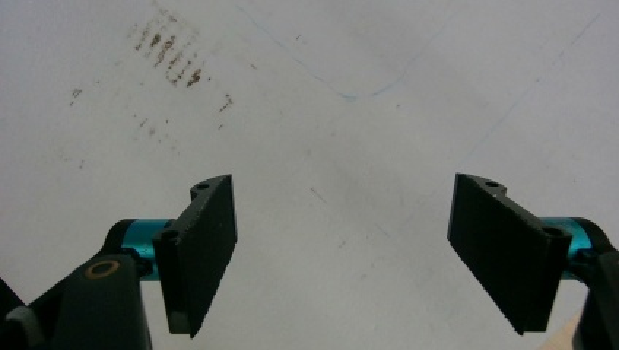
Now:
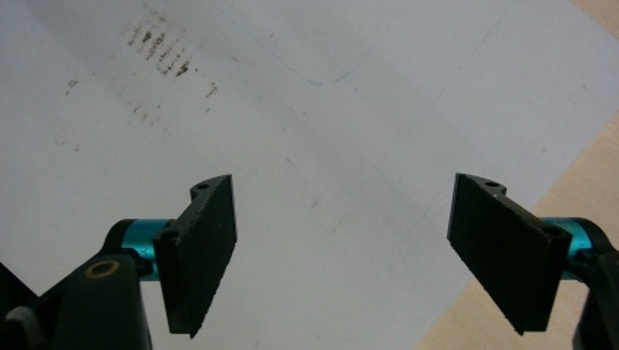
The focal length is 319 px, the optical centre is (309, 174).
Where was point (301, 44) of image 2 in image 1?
[333, 48]
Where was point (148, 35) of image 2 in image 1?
[156, 38]
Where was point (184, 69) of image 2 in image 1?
[196, 78]
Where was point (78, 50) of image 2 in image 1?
[82, 55]
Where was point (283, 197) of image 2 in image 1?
[306, 233]
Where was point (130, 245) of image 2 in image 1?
on the gripper
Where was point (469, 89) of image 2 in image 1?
[547, 108]
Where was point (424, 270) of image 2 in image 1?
[474, 332]
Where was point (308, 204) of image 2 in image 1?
[335, 243]
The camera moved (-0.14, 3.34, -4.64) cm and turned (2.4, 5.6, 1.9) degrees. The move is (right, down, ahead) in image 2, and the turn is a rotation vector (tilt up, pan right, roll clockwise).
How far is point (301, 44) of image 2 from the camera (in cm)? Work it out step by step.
In image 1: (333, 48)
Lens distortion: small
Corrected for the turn = (333, 48) rotated by (-2.4, -5.6, -1.9) degrees = (298, 63)
Shift in y = 63 - 44 = 19 px
Pixels from centre = 63 - 174 = -111 px
Depth = (focal length * move down - pixels from centre * move ahead) / shift = (319 * 3.34 - (-111) * (-4.64)) / 19 = (1065.46 - 515.04) / 19 = 550.42 / 19 = 29.0 cm
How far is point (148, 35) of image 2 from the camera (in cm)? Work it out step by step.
In image 1: (156, 38)
Lens distortion: small
Corrected for the turn = (156, 38) rotated by (-2.4, -5.6, -1.9) degrees = (114, 52)
Shift in x = 114 - 148 = -34 px
Pixels from centre = 114 - 309 = -195 px
Depth = (focal length * move right - pixels from centre * move ahead) / shift = (319 * (-0.14) - (-195) * (-4.64)) / (-34) = (-44.66 - 904.8) / (-34) = -949.46 / (-34) = 27.9 cm
